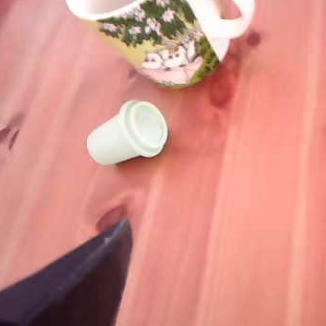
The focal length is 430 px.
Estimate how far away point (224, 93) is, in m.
0.280
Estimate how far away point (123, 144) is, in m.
0.259
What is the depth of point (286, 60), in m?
0.272
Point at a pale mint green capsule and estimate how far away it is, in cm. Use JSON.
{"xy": [126, 133], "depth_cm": 25.6}
